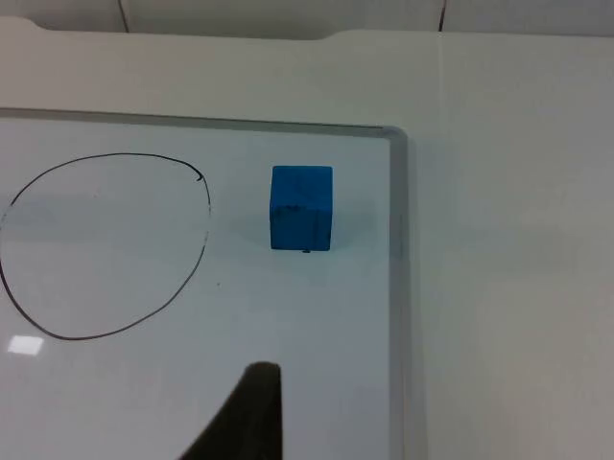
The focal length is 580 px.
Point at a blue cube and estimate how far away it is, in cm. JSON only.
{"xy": [301, 189], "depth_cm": 45.8}
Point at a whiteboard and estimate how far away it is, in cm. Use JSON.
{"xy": [103, 237], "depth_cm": 49.7}
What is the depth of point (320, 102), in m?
0.625
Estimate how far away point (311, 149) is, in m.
0.569
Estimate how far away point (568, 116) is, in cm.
60.0
